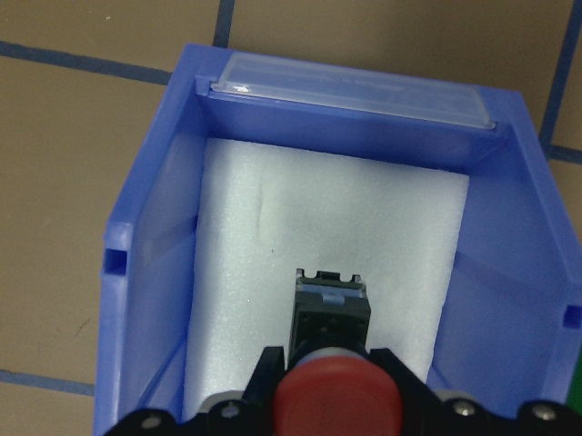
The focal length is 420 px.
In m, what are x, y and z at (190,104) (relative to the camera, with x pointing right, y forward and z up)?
(-0.056, 0.231, 0.064)

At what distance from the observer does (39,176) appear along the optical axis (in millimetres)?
306

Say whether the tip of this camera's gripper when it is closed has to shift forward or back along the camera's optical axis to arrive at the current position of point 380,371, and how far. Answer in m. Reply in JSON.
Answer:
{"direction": "back", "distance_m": 0.038}

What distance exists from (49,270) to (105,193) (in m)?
0.073

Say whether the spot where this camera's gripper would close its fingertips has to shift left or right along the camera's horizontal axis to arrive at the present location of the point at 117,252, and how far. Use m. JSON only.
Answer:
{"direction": "left", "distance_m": 0.086}

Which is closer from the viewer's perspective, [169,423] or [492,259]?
[169,423]

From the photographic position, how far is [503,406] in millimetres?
206

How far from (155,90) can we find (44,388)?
24.4 centimetres

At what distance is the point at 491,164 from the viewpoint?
0.250m

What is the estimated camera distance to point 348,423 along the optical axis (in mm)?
114

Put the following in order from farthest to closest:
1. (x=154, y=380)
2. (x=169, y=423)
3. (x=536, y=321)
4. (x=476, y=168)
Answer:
(x=476, y=168), (x=154, y=380), (x=536, y=321), (x=169, y=423)

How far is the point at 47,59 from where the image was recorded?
0.969 feet

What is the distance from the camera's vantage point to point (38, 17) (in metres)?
0.292

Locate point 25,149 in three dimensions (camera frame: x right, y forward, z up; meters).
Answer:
(-0.193, 0.303, 0.051)

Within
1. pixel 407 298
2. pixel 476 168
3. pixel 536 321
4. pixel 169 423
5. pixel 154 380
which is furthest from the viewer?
pixel 407 298

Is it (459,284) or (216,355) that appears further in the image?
(216,355)

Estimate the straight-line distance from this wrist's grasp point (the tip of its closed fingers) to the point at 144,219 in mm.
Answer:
99

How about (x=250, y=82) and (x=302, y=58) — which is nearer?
(x=250, y=82)

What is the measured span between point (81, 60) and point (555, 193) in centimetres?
30.8

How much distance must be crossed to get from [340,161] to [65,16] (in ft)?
0.708

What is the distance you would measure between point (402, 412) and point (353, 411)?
13mm

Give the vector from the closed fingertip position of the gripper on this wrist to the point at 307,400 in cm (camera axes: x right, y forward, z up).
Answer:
(-0.9, -4.5, 0.8)

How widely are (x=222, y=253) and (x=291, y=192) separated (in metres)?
0.062

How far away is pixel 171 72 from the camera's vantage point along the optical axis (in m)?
0.299

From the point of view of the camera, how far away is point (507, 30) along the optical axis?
30.0 cm

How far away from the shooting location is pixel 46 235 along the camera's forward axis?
1.021ft

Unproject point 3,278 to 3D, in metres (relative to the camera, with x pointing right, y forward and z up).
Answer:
(-0.217, 0.314, -0.044)
